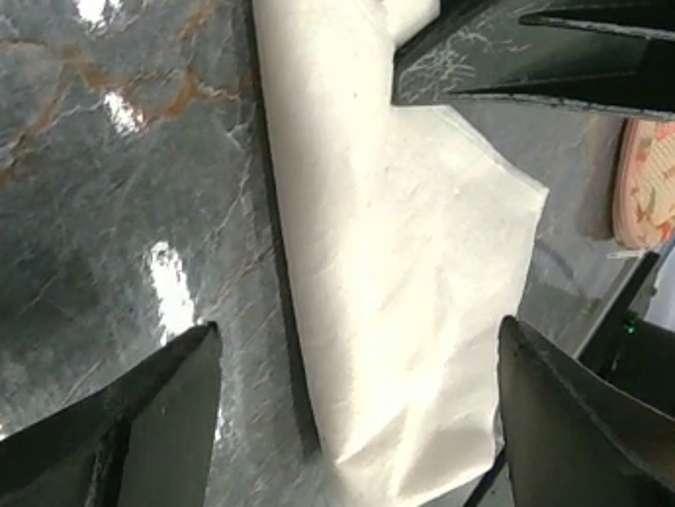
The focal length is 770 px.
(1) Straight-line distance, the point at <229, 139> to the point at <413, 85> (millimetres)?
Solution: 53 mm
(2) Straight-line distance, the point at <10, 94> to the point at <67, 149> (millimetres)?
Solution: 15 mm
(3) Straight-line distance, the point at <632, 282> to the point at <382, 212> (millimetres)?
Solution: 463 mm
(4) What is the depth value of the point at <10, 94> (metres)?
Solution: 0.117 m
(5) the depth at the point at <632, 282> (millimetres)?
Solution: 598 mm
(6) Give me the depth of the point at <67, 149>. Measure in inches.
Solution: 5.1 in
